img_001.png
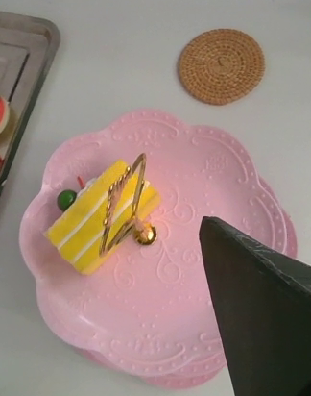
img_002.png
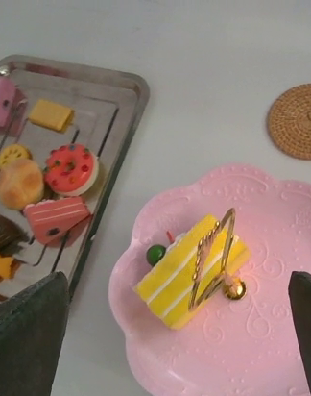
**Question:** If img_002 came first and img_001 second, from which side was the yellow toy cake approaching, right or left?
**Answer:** Right.

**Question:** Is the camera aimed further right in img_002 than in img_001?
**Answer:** No.

